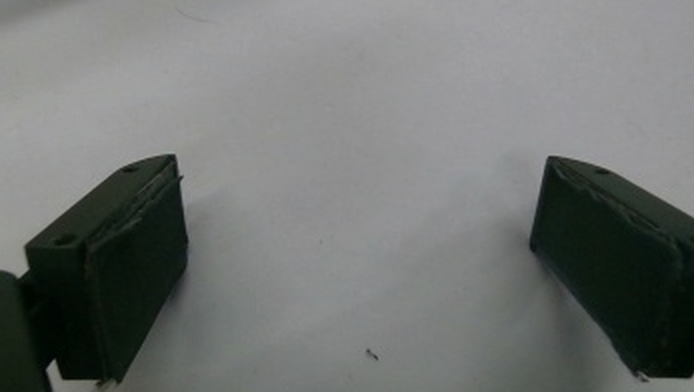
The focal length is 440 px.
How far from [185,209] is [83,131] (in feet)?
0.12

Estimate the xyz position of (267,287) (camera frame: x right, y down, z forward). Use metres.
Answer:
(-0.018, 0.021, 0.100)

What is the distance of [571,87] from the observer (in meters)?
0.13

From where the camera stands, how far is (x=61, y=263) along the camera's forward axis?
0.06 meters

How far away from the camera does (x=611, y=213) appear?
6.9 cm

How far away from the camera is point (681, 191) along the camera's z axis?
11.5 cm

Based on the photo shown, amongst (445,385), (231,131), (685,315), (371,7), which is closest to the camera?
(685,315)

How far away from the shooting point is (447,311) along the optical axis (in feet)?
0.33

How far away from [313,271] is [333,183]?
0.02m

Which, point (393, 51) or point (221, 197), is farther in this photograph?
point (393, 51)

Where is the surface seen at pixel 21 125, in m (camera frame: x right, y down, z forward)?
(-0.088, -0.019, 0.113)

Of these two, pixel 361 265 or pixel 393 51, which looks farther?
pixel 393 51

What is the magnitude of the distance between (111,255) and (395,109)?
82 millimetres

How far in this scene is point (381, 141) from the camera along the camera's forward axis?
0.383ft

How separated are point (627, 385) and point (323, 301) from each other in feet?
0.22

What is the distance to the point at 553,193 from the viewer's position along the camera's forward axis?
0.275 ft

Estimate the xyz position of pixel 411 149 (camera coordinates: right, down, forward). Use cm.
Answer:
(1.7, -1.3, 11.6)

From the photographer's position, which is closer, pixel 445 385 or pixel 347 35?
pixel 445 385

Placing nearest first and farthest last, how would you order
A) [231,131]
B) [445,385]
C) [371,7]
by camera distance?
[445,385]
[231,131]
[371,7]

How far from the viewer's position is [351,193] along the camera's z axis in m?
0.11

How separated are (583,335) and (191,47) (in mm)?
128

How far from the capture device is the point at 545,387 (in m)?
0.09

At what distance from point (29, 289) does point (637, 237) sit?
3.48 inches
